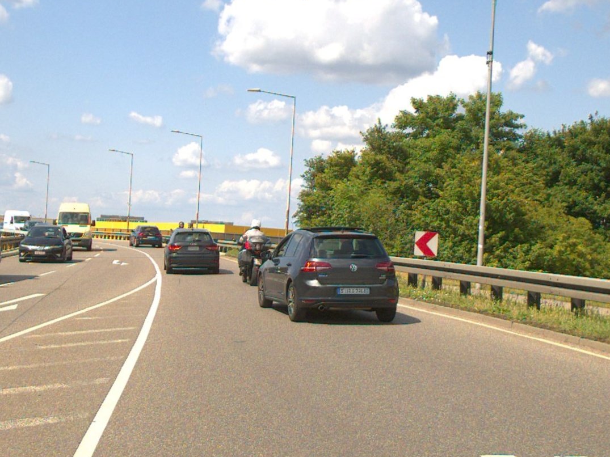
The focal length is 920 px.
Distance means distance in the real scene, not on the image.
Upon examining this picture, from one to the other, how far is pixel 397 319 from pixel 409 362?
3.76 metres

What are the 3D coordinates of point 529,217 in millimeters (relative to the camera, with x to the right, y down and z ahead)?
(8814, -429, 36999)

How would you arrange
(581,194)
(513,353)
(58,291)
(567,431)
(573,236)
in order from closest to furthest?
(567,431), (513,353), (58,291), (573,236), (581,194)

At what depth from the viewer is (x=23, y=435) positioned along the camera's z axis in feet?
21.3

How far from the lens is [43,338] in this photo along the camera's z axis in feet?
39.9

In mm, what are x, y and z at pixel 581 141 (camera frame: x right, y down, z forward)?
(13702, -4136, 46632)

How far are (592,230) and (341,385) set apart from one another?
32.6 meters

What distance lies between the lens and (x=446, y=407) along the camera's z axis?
7910 mm

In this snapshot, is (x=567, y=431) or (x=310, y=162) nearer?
(x=567, y=431)

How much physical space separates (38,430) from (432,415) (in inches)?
124

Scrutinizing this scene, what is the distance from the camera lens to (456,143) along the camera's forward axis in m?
46.2

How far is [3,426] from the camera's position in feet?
22.5

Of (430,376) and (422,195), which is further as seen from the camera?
(422,195)

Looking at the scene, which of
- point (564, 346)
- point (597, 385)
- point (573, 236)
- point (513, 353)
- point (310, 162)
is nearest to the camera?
point (597, 385)

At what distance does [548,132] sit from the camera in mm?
48894

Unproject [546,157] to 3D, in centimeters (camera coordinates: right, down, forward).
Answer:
(1229, -343, 4781)

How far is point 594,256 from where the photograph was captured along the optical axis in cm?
3746

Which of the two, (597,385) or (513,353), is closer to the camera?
(597,385)

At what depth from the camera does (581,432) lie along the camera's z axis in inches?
284

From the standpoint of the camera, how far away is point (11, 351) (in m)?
10.8

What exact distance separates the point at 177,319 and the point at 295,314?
227 cm

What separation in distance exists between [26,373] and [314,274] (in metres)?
5.74

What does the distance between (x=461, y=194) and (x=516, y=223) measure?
239cm
